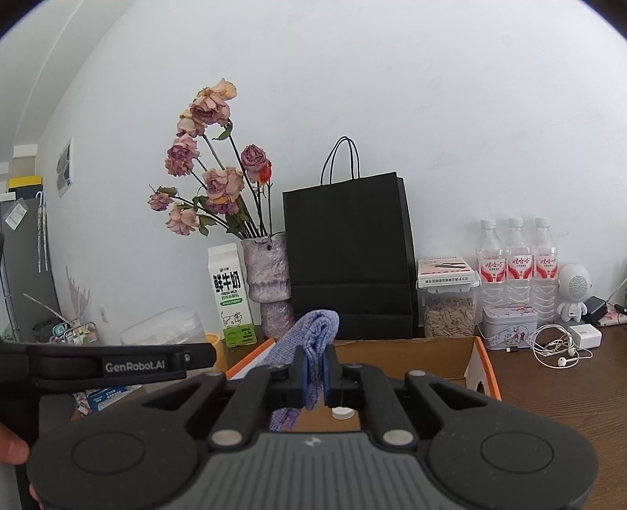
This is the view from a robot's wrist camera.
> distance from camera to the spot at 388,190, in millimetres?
about 488 millimetres
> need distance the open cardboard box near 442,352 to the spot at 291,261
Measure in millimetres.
about 359 millimetres
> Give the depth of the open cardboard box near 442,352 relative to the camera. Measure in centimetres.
about 38.4 centimetres
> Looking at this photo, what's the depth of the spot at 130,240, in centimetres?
about 105.2 centimetres
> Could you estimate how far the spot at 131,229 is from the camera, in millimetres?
about 1037 millimetres
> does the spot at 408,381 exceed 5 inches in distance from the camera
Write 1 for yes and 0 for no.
0
